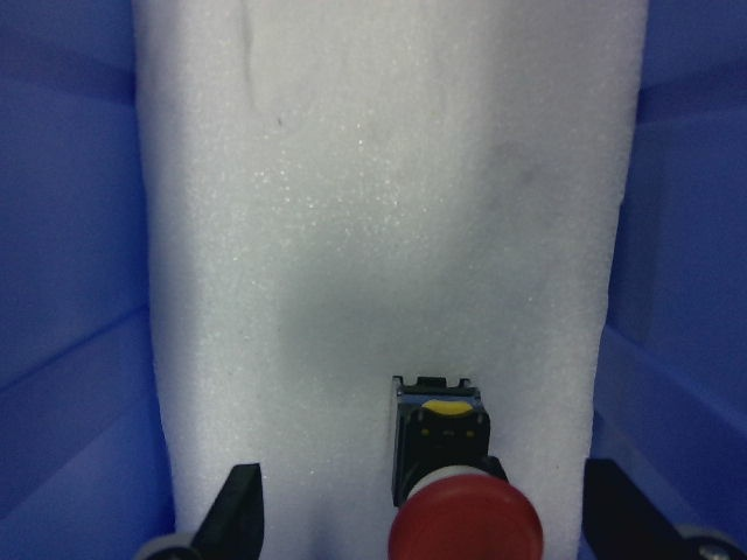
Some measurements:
**Question:** For the fingers to point straight at the yellow-capped push button located at (441, 407), how much horizontal and vertical travel is needed, in millimeters?
**Answer:** 7 to the right, 18 up

**Question:** How deep is the yellow-capped push button located at (441, 407) relative to the fingertips, in the gripper's pointing direction, in millimeters? Just the number.
**Answer:** 8

**Question:** How far left/right must the TCP travel to sit in line with the blue plastic bin located at (84, 466), in millimeters?
**Answer:** 101 to the left

